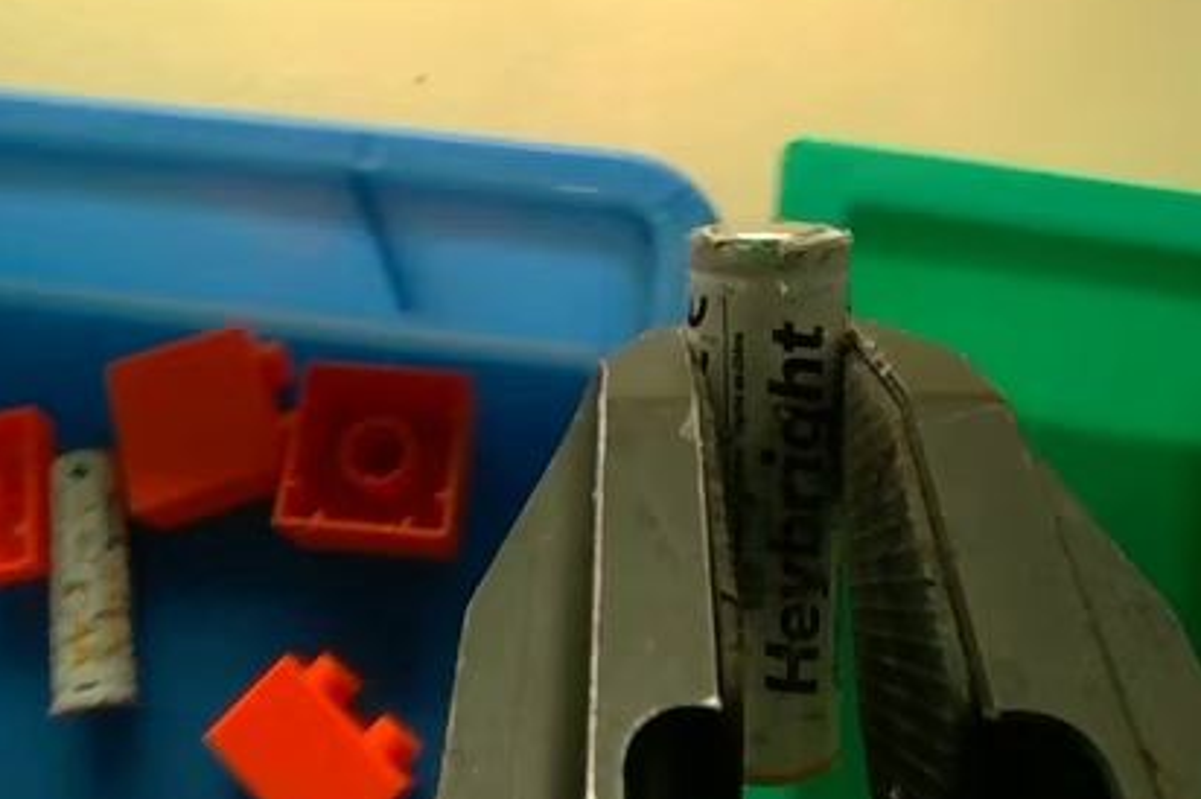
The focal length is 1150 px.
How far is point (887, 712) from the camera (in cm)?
7.2
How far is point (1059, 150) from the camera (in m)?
0.256
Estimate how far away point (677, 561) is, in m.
0.066
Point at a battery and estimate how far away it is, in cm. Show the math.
Pixel: (771, 491)
Edge pixels: (769, 231), (769, 782)
Size in pixels = 782 − 231 = 551 px
Physical size ≈ 4.7 cm
Distance from the camera = focal length × physical size ÷ size in pixels = 1150 × 4.7 ÷ 551 = 9.8 cm
